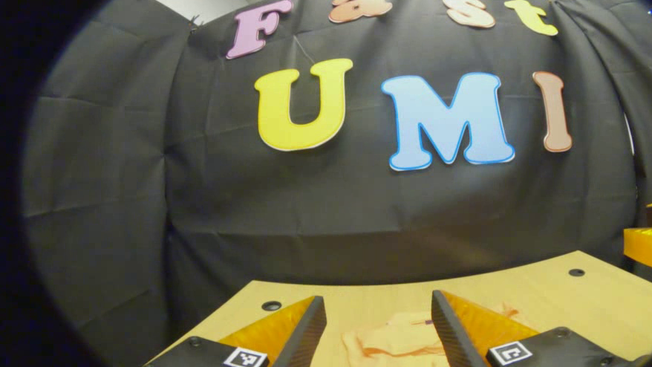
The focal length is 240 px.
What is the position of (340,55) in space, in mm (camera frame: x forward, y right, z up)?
(711, 27, 501)

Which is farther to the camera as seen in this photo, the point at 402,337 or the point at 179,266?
the point at 179,266

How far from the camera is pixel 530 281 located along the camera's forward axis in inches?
16.13

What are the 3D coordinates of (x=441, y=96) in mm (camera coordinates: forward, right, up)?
(595, 326, 296)

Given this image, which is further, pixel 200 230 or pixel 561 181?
pixel 200 230

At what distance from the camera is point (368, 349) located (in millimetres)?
343

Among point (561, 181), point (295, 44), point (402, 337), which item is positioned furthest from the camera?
point (295, 44)

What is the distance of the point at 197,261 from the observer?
2.725ft

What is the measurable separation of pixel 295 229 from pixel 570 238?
3.116ft

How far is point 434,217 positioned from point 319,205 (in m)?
0.330

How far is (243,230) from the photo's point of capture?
2.511 ft

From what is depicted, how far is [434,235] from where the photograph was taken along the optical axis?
23.05 inches

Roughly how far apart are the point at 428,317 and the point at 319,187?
48.9 cm

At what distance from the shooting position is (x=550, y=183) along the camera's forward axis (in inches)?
18.97

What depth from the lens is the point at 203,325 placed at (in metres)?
0.448

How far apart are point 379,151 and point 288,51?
554 millimetres

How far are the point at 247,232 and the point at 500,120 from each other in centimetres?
88.7

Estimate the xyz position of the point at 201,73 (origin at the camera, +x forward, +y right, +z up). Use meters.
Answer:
(0.859, -0.592, 0.552)

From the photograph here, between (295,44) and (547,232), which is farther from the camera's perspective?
(295,44)

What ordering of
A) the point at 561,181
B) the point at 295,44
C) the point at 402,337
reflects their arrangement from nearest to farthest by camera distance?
the point at 402,337
the point at 561,181
the point at 295,44

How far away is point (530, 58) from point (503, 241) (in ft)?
2.418

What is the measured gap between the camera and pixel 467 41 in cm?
55.5

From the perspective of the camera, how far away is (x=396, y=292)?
569 millimetres
